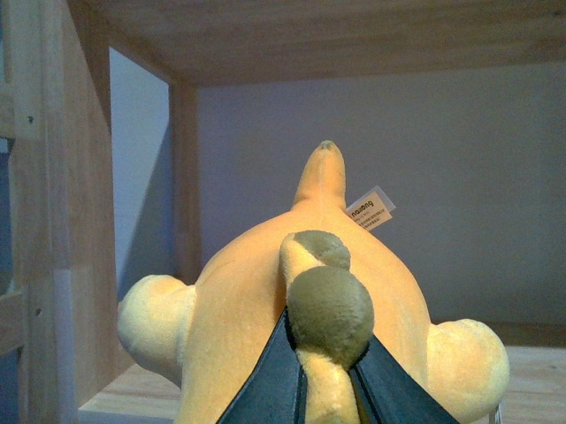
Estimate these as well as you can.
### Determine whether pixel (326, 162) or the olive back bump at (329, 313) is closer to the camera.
the olive back bump at (329, 313)

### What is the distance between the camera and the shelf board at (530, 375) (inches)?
approximately 14.8 inches

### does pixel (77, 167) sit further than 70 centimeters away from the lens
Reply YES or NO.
NO

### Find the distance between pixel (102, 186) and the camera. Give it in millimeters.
approximately 351 millimeters

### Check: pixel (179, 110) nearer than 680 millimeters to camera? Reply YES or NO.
YES

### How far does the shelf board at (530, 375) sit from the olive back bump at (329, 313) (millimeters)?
approximately 427 millimeters

